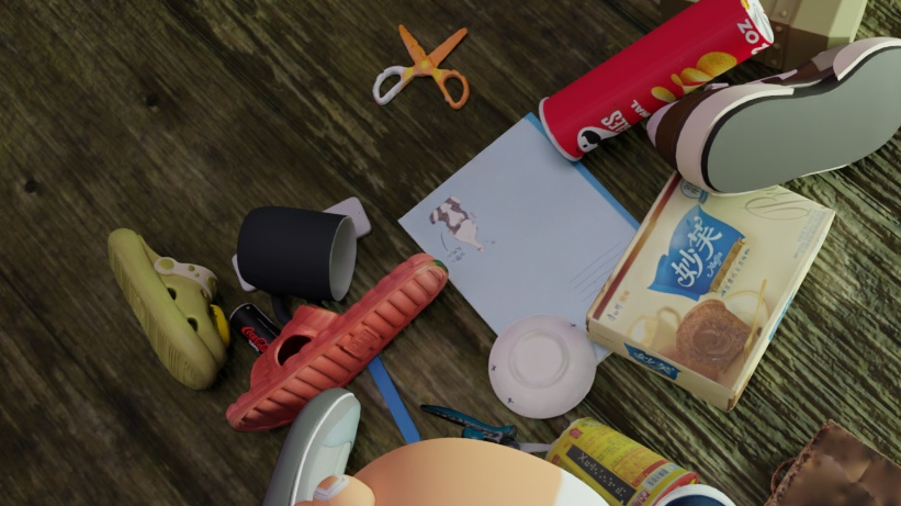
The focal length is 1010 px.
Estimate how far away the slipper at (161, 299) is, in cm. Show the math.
Edges: (119, 228), (207, 388)
True size across the view ≈ 18.3 cm
Apparent size = √((207 − 119)² + (388 − 228)²) = 183 px
Depth = focal length × true size ÷ apparent size = 1010 × 18.3 ÷ 183 = 101.0 cm
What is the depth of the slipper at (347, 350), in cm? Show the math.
Edges: (238, 430), (416, 253)
True size across the view ≈ 23.7 cm
Apparent size = √((416 − 238)² + (430 − 253)²) = 251 px
Depth = focal length × true size ÷ apparent size = 1010 × 23.7 ÷ 251 = 95.4 cm
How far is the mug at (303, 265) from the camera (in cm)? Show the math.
Edges: (234, 264), (355, 264)
True size across the view ≈ 11.9 cm
Apparent size = 355 − 234 = 121 px
Depth = focal length × true size ÷ apparent size = 1010 × 11.9 ÷ 121 = 99.3 cm
